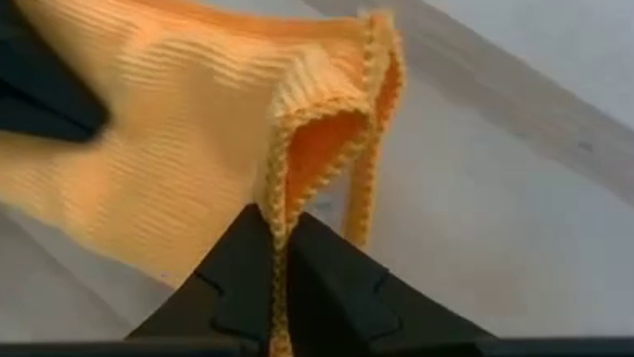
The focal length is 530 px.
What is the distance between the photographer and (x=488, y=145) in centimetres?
15.5

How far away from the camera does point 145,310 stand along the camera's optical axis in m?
0.161

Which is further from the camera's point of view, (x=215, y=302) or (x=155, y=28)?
(x=155, y=28)

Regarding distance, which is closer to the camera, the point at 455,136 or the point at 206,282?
the point at 206,282

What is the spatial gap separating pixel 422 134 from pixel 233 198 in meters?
0.057

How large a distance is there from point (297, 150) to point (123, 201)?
0.257 ft

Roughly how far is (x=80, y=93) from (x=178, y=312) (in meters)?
0.114

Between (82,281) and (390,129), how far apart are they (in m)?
0.107

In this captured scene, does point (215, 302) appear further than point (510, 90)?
No

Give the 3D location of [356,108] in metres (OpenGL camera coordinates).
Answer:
(0.007, 0.014, -0.106)

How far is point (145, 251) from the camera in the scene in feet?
0.509

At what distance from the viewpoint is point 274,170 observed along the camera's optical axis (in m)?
0.099

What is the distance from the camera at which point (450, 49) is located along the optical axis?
156mm

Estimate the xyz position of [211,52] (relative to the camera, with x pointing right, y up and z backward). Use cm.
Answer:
(-3.0, 3.6, -14.6)

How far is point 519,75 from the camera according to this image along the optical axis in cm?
15.4

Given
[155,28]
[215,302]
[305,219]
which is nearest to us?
[215,302]

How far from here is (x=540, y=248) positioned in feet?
0.502

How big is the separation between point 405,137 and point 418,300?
0.300ft

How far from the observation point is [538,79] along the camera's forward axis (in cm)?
15.4

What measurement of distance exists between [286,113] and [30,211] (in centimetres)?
10.6

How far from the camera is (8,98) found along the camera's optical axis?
0.477 ft

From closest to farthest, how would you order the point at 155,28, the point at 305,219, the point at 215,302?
the point at 215,302, the point at 305,219, the point at 155,28

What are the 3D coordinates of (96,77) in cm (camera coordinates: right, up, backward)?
(-6.9, 3.2, -15.7)
